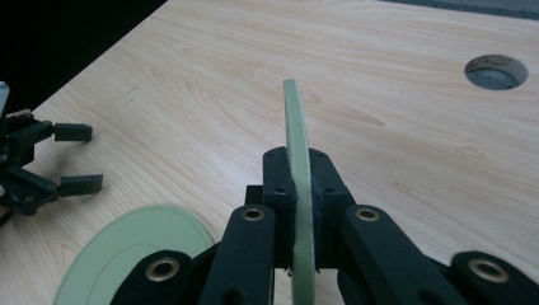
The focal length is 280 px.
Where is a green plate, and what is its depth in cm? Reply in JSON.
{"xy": [158, 228], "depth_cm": 25.6}
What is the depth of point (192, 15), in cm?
48.0
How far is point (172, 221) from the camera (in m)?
0.256
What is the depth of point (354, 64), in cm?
31.8
